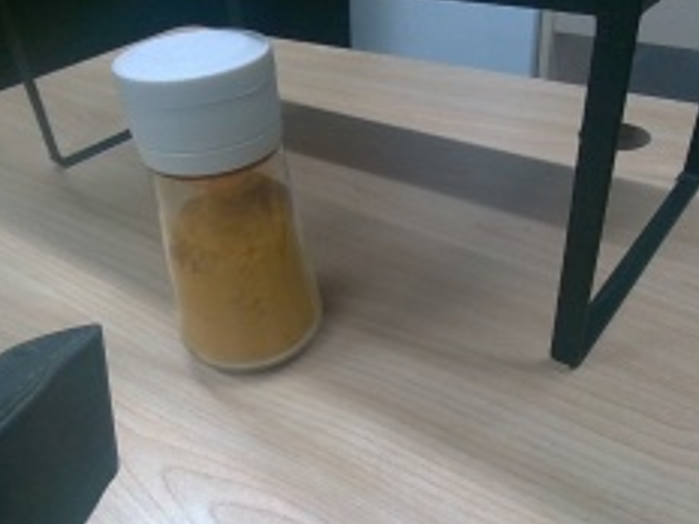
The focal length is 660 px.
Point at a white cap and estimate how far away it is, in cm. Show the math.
Pixel: (197, 70)
Opposite edges: (125, 112), (274, 90)
Span in pixels = √((274 − 125)² + (112 − 90)²) = 151 px
Actual span ≈ 6.1 cm
Depth = focal length × actual span ÷ span in pixels = 660 × 6.1 ÷ 151 = 26.7 cm
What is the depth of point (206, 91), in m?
0.255
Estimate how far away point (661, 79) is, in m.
1.645
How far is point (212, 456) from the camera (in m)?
0.307
